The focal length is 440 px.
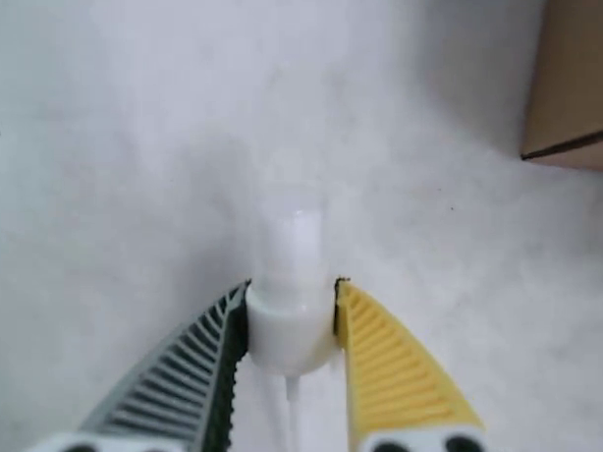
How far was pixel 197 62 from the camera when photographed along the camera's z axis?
0.155m

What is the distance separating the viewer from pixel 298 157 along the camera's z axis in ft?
0.498

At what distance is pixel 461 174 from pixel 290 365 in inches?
3.26

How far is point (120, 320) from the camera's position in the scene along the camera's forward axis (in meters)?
0.154

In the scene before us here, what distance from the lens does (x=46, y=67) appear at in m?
0.159

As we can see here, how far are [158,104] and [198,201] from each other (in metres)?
0.037

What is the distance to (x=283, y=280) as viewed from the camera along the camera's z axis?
4.43 inches

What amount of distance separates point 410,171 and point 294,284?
62 millimetres

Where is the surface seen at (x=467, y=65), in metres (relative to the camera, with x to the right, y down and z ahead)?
(0.054, -0.052, 0.146)

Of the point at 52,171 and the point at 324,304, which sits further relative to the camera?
the point at 52,171

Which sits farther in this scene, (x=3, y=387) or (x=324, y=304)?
(x=3, y=387)

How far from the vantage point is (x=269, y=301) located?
0.373 feet

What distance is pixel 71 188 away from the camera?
0.157m

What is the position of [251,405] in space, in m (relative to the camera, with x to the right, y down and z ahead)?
(-0.017, 0.061, 0.150)

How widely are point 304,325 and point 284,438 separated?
0.061 metres

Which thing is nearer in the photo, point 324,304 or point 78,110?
point 324,304

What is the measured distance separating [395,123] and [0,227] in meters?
0.143

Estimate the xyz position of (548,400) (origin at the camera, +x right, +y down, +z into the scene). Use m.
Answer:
(0.079, 0.056, 0.142)

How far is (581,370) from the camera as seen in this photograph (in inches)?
5.59

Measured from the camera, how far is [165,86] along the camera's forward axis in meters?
0.156

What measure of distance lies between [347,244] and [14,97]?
129 mm
